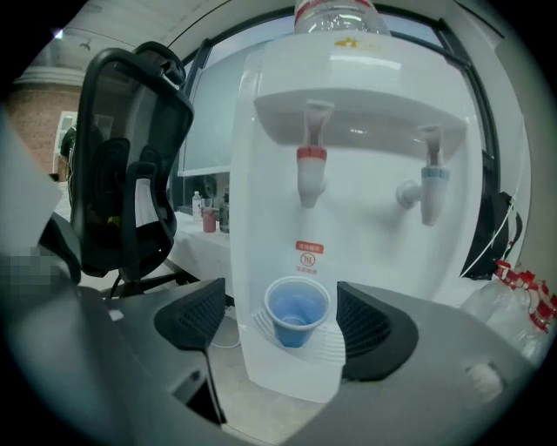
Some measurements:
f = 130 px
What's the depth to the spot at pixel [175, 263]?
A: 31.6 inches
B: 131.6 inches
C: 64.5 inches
A
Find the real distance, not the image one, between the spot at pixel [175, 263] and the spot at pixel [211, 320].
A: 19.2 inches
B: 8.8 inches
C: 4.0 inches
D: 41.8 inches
D
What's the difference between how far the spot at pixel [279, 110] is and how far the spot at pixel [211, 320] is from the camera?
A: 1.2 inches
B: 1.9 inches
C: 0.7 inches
B
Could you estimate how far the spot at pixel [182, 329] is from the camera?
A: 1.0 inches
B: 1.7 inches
B
